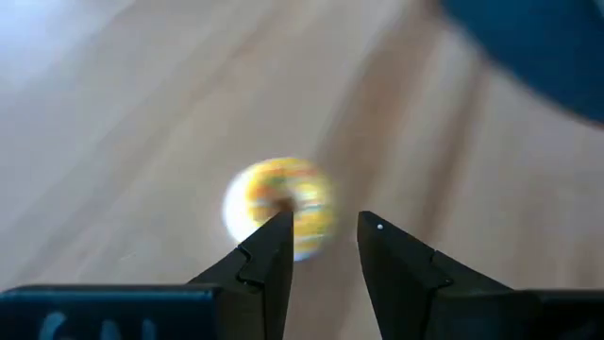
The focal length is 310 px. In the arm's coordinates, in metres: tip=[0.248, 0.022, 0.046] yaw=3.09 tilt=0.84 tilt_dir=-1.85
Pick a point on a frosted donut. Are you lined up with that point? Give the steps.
Frosted donut: pixel (281, 183)
Going straight down, the gripper lands at: (303, 251)
Offset right in the image: about -0.013 m
Offset up in the image: about 0.028 m
Image right, in the arm's axes = (cos(yaw), sin(yaw)) = (cos(3.09), sin(3.09)) = (-0.999, 0.052)
Image up, in the arm's axes = (-sin(yaw), cos(yaw)) = (-0.052, -0.999)
Move = offset right * image right + offset up * image up = -0.013 * (-0.999, 0.052) + 0.028 * (-0.052, -0.999) = (0.012, -0.029) m
Target = tip + move = (0.248, 0.022) + (0.012, -0.029) = (0.260, -0.007) m
Distance to move = sqrt(0.012^2 + (-0.029)^2) = 0.031 m
Lined up (within 0.02 m)? 0.031 >= 0.02, so no
